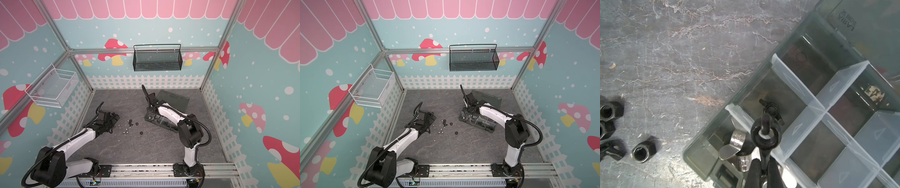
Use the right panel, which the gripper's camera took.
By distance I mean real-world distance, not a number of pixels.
The point at (602, 5) lies at a distance from the point at (893, 46) of about 40.7 centimeters.
distance from the point at (720, 69) to the pale divider near (738, 115) is roughly 7.9 centimeters
For the pale divider near (738, 115) versus the point at (653, 67), closer to the camera is the pale divider near (738, 115).
Given the point at (771, 170) and the point at (602, 5), the farther one from the lens is the point at (602, 5).
From the viewpoint of this photo, the point at (720, 69) is 19.8 centimeters away.
